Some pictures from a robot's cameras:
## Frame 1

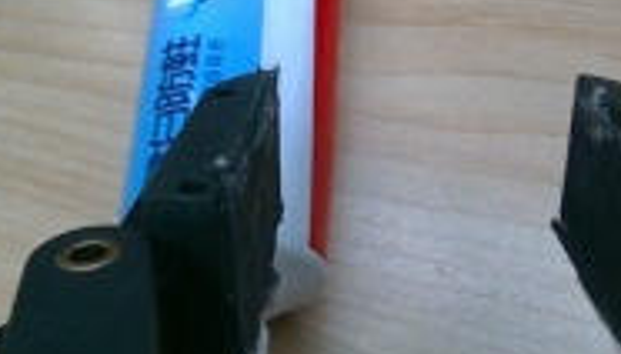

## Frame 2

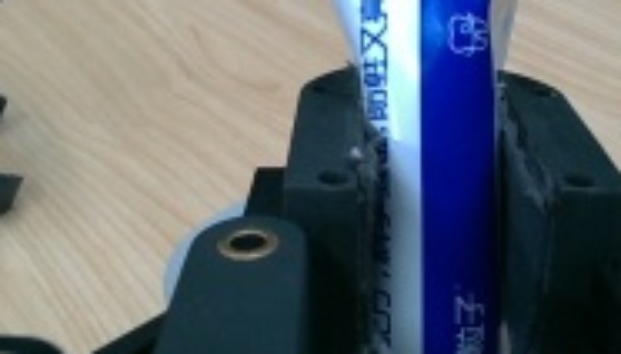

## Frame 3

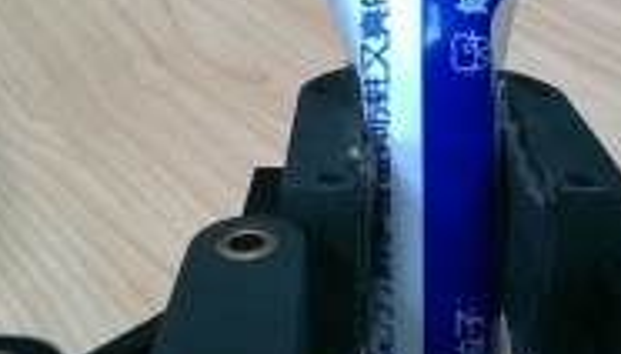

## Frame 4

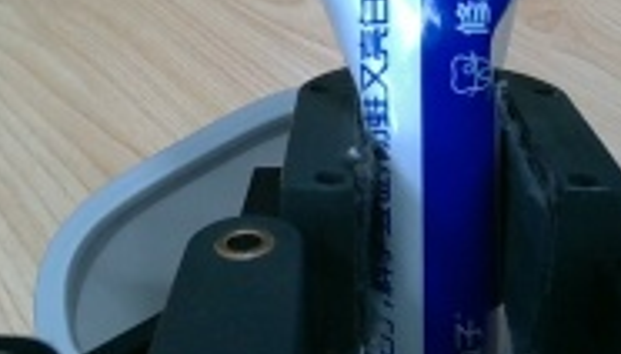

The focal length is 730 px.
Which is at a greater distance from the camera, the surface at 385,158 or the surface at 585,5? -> The surface at 585,5.
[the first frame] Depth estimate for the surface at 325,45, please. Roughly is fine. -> 152 millimeters.
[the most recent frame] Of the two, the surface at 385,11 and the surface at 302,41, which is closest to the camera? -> The surface at 385,11.
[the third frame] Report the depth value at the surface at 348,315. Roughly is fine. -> 82 millimeters.
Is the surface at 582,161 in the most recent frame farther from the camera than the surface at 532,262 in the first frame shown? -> No.
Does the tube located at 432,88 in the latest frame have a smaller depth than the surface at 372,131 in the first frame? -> Yes.
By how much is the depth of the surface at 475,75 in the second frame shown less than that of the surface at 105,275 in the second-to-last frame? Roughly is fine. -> 231 millimeters.
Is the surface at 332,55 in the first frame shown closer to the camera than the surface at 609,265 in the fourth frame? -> No.
